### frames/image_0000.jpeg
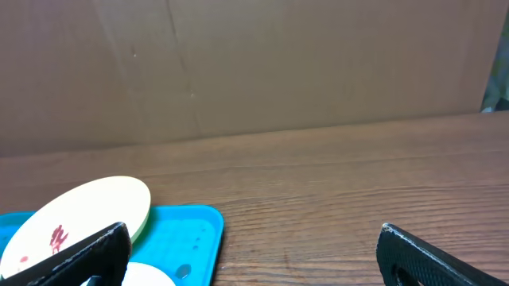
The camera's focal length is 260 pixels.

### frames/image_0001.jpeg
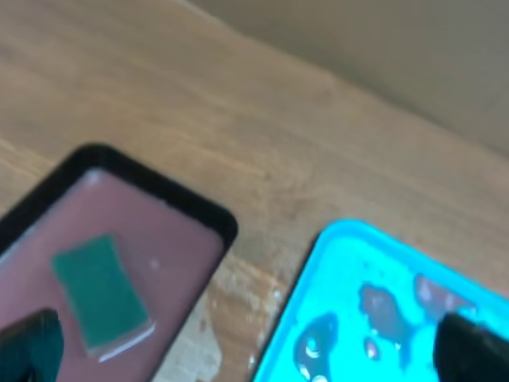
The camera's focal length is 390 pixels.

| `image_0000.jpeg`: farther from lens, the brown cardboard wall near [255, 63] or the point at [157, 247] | The brown cardboard wall near [255, 63] |
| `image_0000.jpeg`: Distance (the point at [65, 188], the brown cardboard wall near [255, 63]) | 18.4 inches |
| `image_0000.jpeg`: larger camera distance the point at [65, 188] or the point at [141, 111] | The point at [141, 111] |
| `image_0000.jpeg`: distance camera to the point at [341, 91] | 23.0 inches |
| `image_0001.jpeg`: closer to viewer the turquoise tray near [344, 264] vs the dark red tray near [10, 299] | The dark red tray |
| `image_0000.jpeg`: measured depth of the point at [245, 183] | 17.7 inches |
